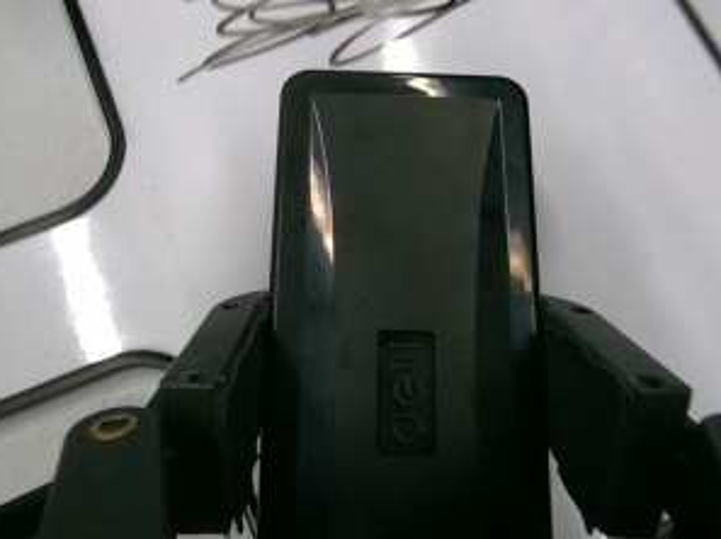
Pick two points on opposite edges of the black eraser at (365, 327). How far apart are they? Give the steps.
Actual span ≈ 4.1 cm
Opposite edges: (273, 327), (532, 327)
Apparent span = 532 - 273 = 259 px
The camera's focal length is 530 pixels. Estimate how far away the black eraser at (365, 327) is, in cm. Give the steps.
Depth = focal length * actual span / apparent span = 530 * 4.1 / 259 = 8.4 cm
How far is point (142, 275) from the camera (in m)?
0.127
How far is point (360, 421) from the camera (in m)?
0.080
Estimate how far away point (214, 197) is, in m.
0.132
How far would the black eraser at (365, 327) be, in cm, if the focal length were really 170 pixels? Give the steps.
Depth = focal length * actual span / apparent span = 170 * 4.1 / 259 = 2.7 cm
